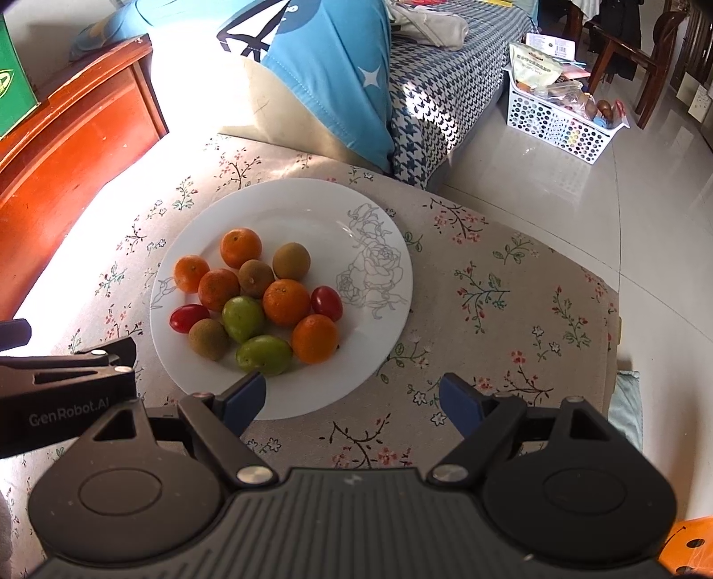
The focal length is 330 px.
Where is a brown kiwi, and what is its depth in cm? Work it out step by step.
Position in the image: (256, 276)
Edges: (243, 292), (265, 263)
Size in the image = √((265 - 243)² + (292 - 263)²) = 36 px
Real size ≈ 2.5 cm
Depth = focal length × real size / size in the image = 330 × 2.5 / 36 = 22.9 cm
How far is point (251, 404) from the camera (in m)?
0.107
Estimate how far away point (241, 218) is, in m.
0.271
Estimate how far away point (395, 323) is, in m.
0.214
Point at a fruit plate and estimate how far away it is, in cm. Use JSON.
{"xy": [357, 250], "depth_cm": 25.1}
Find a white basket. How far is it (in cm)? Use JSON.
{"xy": [530, 113], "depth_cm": 82.8}
